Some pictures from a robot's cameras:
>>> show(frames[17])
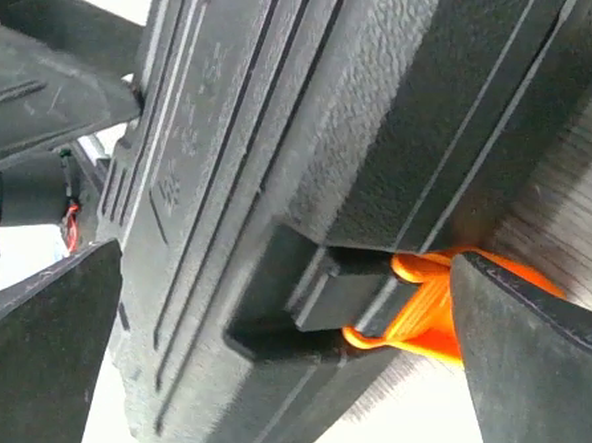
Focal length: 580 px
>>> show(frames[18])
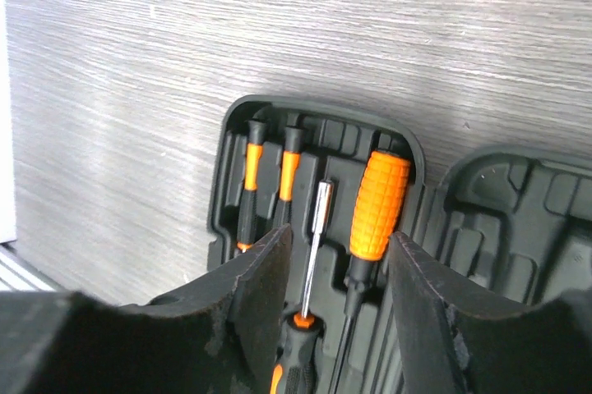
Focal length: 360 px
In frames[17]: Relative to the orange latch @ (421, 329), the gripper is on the left.
